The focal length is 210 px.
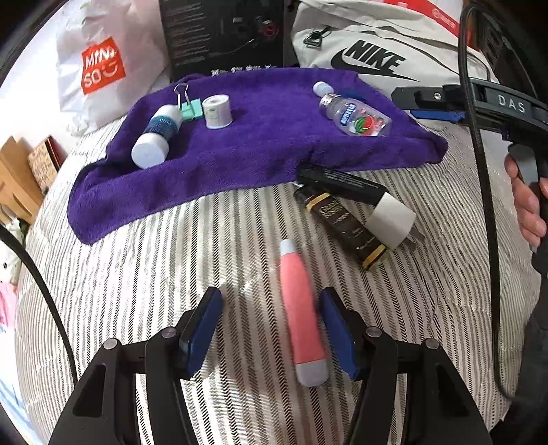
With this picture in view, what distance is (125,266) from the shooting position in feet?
0.44

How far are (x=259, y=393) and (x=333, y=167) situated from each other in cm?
17.0

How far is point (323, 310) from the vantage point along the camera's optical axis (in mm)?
108

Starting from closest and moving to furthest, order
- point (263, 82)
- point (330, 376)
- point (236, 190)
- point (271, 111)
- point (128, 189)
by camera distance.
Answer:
point (330, 376), point (128, 189), point (236, 190), point (271, 111), point (263, 82)

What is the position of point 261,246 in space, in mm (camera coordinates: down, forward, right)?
(6, 140, -6)

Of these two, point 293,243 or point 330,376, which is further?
point 293,243

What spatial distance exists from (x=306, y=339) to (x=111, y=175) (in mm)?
202

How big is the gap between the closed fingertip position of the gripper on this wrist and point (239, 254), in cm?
3.2

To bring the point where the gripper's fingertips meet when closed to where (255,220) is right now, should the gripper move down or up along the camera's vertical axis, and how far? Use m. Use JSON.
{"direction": "up", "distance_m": 0.047}

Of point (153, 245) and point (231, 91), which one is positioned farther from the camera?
point (231, 91)

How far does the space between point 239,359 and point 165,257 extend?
0.09 m

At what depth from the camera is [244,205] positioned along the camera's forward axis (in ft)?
0.52

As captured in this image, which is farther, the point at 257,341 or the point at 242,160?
the point at 242,160

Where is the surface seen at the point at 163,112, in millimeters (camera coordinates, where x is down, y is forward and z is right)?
(-133, 173, -114)

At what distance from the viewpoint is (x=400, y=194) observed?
0.16 meters

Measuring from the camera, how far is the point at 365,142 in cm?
14.2

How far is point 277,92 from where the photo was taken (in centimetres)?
24.8

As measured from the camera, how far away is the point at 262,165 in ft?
0.48

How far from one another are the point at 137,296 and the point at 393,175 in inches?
9.49

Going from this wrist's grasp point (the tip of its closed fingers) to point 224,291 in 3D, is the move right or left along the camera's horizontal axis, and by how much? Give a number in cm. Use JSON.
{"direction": "left", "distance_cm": 2.8}

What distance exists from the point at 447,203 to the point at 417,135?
0.259 ft

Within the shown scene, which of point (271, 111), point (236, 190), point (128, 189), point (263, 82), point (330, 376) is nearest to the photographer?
point (330, 376)

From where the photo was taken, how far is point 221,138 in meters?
0.19

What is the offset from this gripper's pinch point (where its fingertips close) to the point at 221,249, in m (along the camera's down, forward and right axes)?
(-0.027, 0.008, -0.033)

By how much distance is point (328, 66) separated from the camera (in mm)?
260

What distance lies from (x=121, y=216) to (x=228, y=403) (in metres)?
0.16

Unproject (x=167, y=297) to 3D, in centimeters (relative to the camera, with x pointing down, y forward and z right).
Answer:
(3.9, 12.2, -6.7)
